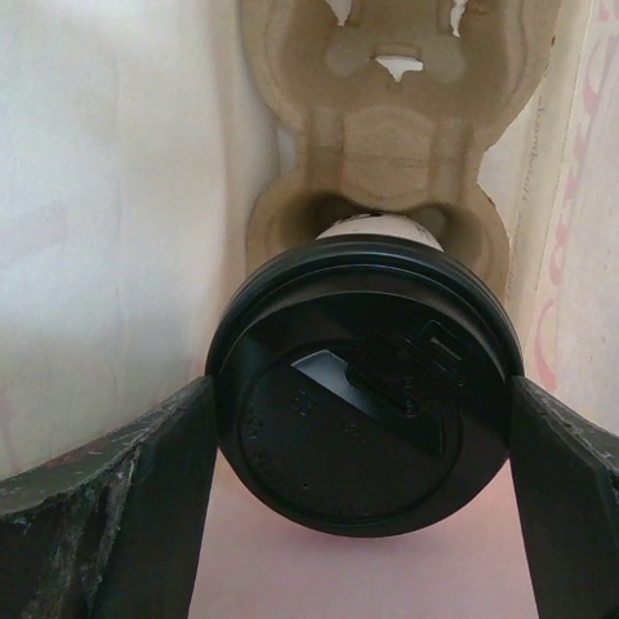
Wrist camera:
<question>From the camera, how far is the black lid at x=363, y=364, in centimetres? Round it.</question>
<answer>It's about 13 cm away.</answer>
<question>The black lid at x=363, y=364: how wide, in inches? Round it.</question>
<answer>Something like 3 in.</answer>
